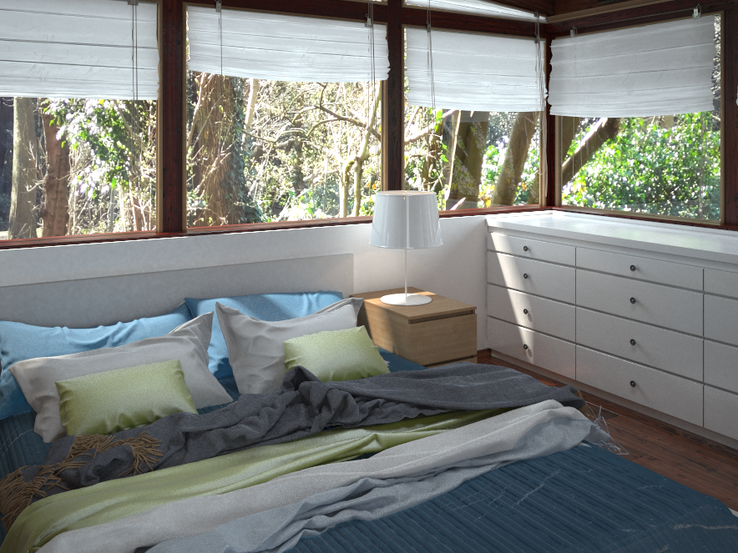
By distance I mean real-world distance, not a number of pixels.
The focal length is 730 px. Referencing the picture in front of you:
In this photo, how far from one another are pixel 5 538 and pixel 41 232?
5.44 feet

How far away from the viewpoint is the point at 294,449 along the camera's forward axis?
8.42 ft

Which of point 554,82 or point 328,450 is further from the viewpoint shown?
point 554,82

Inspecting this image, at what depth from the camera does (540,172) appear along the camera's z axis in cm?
507

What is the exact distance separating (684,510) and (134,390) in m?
1.91

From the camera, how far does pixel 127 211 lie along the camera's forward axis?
3.65 m

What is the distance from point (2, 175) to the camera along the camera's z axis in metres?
3.34

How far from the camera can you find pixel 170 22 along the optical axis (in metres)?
3.58

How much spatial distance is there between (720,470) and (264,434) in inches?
77.7

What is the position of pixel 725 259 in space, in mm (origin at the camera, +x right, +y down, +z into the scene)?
(1605, -76, 3300)

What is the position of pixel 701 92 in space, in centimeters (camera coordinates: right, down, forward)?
(185, -101, 391)

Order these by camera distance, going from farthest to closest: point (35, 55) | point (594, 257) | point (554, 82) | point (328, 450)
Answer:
point (554, 82) → point (594, 257) → point (35, 55) → point (328, 450)

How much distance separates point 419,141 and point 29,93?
224 cm

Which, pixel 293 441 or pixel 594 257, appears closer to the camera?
pixel 293 441

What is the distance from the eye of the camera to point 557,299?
4.23 m

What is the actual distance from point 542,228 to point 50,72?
2.76m

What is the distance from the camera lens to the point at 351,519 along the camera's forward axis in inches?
88.7

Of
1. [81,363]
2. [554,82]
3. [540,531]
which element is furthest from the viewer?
[554,82]

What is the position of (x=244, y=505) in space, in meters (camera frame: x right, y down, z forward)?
(-0.35, 0.64, 2.24)

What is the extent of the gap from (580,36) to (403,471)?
3.36 meters

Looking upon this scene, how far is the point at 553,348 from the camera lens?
4.31 meters

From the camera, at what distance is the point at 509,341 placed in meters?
4.63
